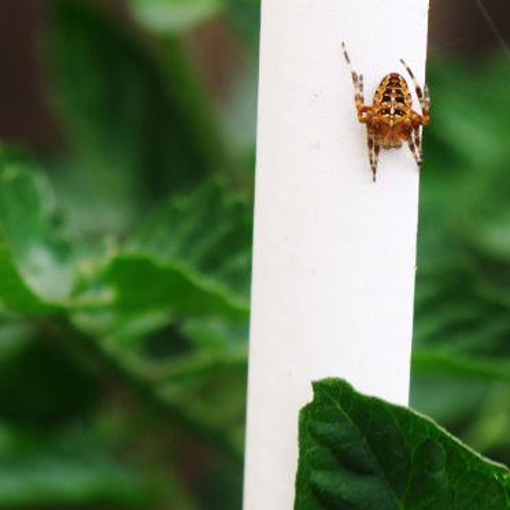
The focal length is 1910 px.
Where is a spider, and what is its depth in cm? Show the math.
Position in the image: (391, 114)
Endpoints: (344, 44), (417, 166)
Apparent span = √((417 − 344)² + (166 − 44)²) = 142 px
Real span ≈ 1.6 cm
Depth = focal length × real span ÷ apparent span = 1910 × 1.6 ÷ 142 = 21.5 cm
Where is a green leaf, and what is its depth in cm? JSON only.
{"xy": [407, 486], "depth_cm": 21.3}
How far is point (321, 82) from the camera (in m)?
0.211
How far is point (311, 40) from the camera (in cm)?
21.0
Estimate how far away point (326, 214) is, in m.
0.211
